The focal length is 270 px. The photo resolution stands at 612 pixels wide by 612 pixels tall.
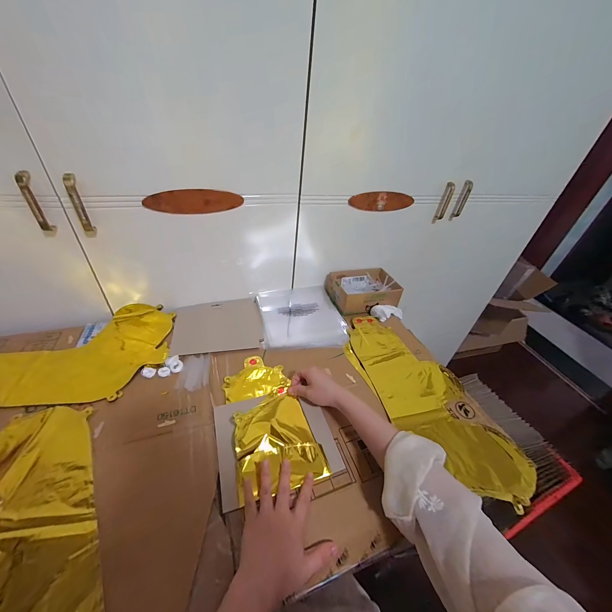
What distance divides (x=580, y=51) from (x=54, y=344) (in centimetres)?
118.9

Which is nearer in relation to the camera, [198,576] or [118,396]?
[198,576]

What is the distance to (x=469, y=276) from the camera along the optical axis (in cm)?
122.6

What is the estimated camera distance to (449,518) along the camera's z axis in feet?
1.035

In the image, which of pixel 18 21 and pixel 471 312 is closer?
pixel 18 21

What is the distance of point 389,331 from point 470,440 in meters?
0.290

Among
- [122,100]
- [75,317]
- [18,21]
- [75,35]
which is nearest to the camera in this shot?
[18,21]

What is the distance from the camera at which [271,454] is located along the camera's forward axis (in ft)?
1.420

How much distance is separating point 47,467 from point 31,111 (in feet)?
2.028

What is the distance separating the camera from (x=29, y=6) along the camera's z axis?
0.436 metres

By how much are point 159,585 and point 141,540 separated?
2.19 inches

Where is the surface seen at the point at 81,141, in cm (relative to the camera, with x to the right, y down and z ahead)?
(-46.5, -34.1, 55.0)

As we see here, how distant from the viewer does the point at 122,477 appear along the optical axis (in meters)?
0.391

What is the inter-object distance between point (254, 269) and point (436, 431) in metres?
0.571

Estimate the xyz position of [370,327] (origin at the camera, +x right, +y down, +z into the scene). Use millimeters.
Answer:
(170, 57, 703)

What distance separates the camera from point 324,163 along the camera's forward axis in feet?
1.980

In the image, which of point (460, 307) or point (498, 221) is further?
point (460, 307)

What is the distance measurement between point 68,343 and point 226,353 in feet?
1.117

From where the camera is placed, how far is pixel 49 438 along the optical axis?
424 mm

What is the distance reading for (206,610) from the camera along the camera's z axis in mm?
309

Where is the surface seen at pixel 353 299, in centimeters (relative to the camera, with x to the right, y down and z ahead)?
(12.7, -1.8, 71.3)

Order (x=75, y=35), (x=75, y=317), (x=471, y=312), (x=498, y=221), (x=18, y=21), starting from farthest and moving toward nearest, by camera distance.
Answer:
1. (x=471, y=312)
2. (x=498, y=221)
3. (x=75, y=317)
4. (x=75, y=35)
5. (x=18, y=21)

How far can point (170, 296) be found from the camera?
0.683m
